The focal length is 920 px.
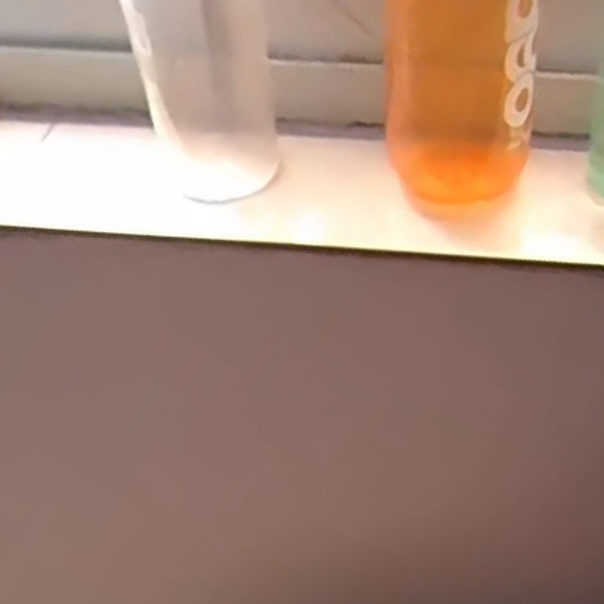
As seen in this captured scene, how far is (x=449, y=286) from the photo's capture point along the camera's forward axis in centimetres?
47.7

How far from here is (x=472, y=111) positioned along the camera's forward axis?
19.16 inches

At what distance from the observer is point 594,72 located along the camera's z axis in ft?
1.530

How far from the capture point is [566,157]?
0.477 metres

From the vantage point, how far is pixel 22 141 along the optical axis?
531mm

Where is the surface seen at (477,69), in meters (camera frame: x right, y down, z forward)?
(0.091, -0.118, 0.476)

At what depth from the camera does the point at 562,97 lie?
0.483 meters

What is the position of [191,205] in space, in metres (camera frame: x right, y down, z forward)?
(-0.054, -0.048, 0.487)

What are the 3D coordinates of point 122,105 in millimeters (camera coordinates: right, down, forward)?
(-100, -111, 552)

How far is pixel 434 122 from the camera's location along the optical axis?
1.595ft

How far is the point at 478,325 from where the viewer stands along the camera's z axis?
49.1cm

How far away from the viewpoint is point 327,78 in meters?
0.510
